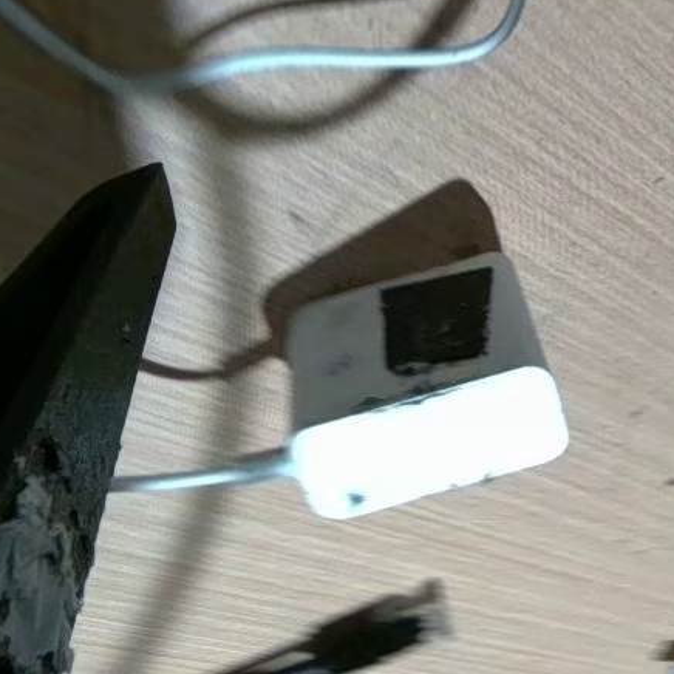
In the real world, how wide is the white adapter at (425, 393)? Round it. Use a full sentence. The real width of the white adapter at (425, 393) is roughly 5 centimeters.
